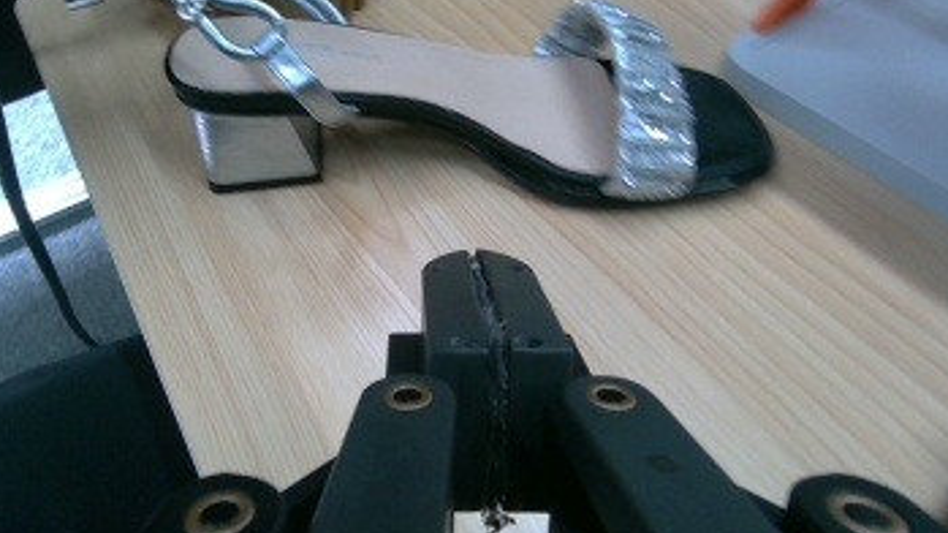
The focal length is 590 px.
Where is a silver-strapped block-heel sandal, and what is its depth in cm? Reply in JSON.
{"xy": [661, 134], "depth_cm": 22.0}
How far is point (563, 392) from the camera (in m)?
0.073
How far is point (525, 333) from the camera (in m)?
0.080
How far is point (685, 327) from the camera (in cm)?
20.8
